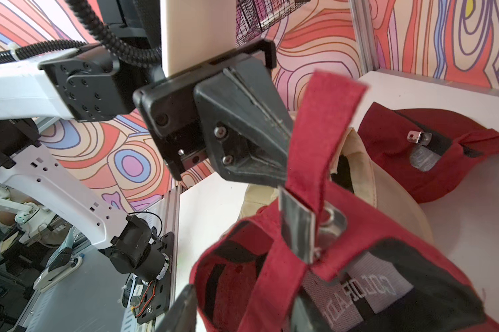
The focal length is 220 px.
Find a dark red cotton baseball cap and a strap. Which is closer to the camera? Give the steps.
Dark red cotton baseball cap: at (427, 145), depth ≈ 37.1 cm
Strap: at (325, 125), depth ≈ 6.4 cm
Compare the depths: 6.4 < 37.1
Answer: strap
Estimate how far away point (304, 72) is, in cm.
69.7
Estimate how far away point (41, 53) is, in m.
0.246
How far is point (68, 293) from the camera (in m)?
0.641
